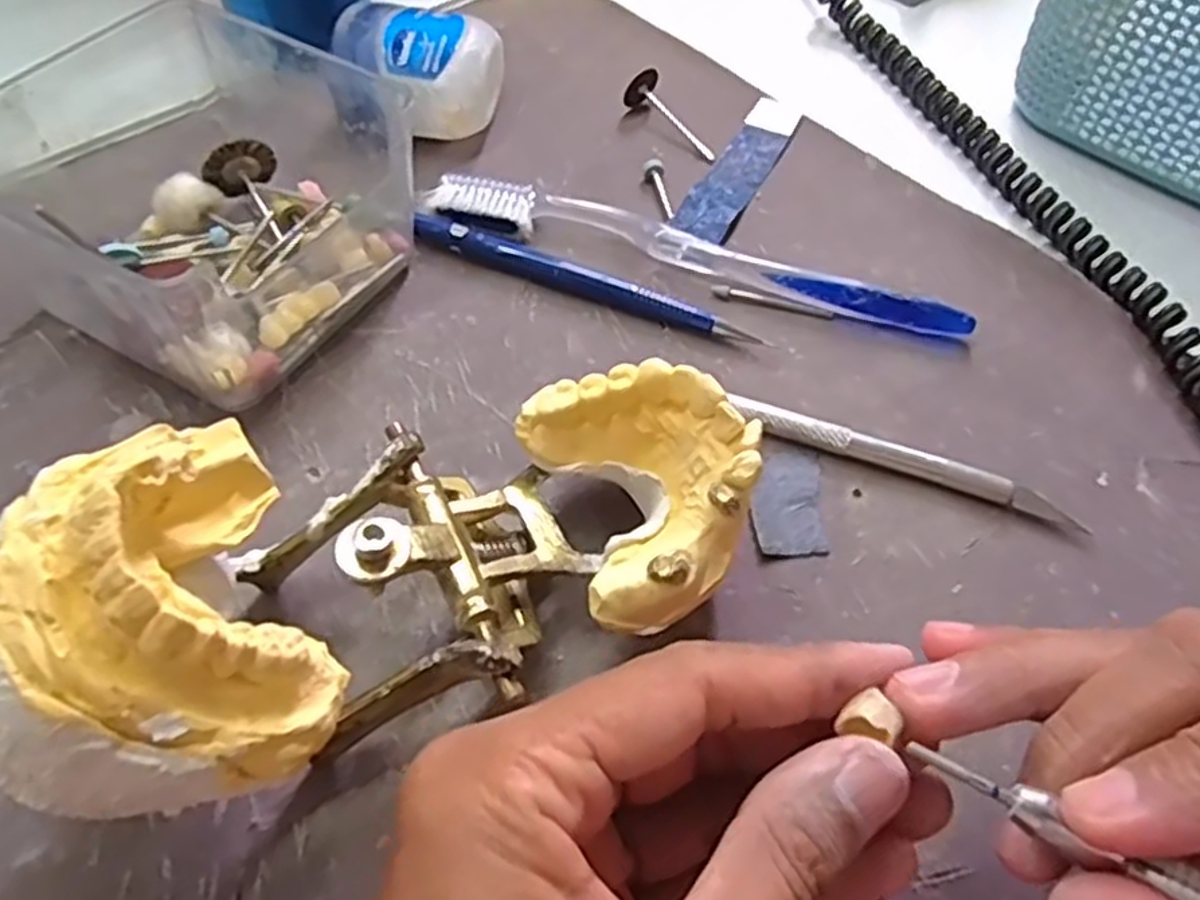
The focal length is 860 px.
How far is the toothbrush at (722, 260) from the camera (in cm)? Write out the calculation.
Opposite edges: (438, 184), (975, 330)
Real span across the line of sight ~ 19.2 cm
Span in pixels = sqrt((975 - 438)**2 + (330 - 184)**2) = 556 px
Depth = focal length * real span / span in pixels = 860 * 19.2 / 556 = 29.7 cm
